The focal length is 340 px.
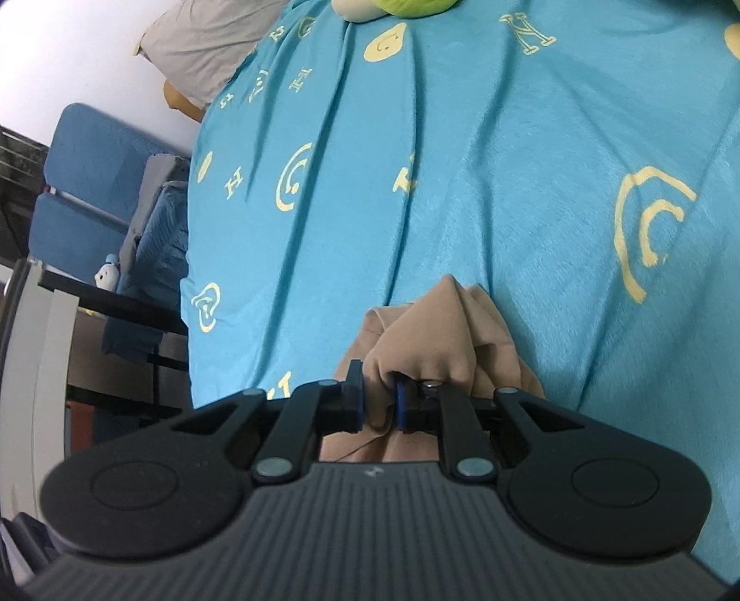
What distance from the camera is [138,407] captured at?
115.0cm

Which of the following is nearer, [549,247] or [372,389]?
[372,389]

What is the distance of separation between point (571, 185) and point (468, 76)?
0.136m

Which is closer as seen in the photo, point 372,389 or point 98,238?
point 372,389

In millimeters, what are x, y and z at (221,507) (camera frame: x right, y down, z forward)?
(-25, 36, 43)

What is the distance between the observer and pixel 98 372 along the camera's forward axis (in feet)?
3.802

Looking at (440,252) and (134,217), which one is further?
(134,217)

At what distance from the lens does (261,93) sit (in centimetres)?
49.4

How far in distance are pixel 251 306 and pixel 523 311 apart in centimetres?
24.9

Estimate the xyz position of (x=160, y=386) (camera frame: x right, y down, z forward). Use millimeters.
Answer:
(-1148, 543, 1520)

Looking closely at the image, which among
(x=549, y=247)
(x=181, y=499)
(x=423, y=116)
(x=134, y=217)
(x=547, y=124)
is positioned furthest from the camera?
(x=134, y=217)

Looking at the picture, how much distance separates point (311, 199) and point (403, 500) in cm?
28.2

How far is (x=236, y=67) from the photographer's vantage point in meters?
0.707

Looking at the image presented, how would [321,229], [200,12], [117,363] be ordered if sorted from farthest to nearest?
1. [117,363]
2. [200,12]
3. [321,229]

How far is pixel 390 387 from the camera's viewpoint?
0.109 meters

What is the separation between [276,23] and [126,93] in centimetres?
63.7

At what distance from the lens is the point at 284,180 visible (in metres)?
0.347

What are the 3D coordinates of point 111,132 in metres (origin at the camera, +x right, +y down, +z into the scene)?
(-0.930, -0.535, 0.860)

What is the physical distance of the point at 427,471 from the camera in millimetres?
56

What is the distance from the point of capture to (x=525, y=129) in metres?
0.184

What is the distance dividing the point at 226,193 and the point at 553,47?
1.500 feet

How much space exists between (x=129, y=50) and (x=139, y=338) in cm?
103.7

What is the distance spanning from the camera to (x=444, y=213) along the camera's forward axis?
19.8 cm
